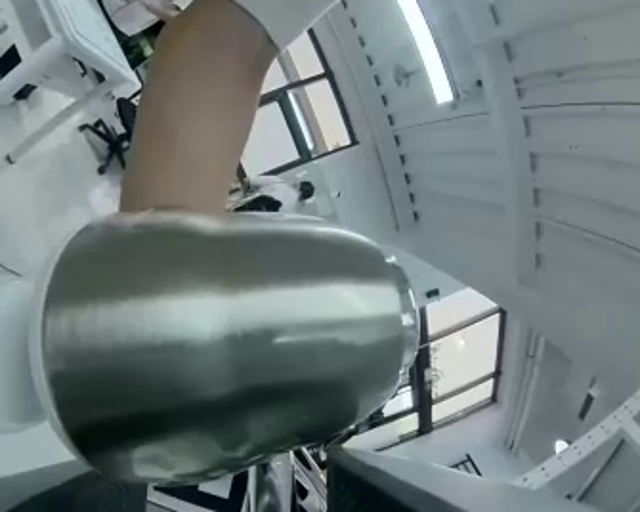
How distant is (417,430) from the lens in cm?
491.6

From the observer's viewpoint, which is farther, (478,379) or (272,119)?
(478,379)

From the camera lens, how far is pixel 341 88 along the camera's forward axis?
134.03 inches

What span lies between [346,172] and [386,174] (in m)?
0.475

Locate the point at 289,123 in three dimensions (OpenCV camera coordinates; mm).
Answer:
(-319, -1644, 3510)

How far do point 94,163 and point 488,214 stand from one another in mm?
3301

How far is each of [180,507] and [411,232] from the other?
12.773 feet

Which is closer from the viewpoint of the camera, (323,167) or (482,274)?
(482,274)

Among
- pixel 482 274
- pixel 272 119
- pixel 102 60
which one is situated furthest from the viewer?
pixel 272 119

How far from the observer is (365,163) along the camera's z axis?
3.638 m

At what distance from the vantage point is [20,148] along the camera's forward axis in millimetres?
999

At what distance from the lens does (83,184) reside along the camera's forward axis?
1.695 m

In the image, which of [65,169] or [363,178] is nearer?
[65,169]

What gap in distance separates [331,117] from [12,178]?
3349 mm

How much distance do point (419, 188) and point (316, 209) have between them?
1.226m

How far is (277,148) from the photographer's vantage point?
3.561 m

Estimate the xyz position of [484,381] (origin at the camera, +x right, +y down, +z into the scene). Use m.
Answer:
(3.187, 2.172, 5.007)

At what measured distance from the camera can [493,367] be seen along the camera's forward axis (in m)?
4.984

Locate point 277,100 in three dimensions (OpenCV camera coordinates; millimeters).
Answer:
(-431, -1909, 3397)

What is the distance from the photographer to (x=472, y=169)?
2439 millimetres

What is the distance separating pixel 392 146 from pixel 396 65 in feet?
4.456

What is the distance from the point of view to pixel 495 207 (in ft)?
7.663

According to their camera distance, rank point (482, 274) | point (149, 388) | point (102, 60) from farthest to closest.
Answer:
point (482, 274) → point (102, 60) → point (149, 388)
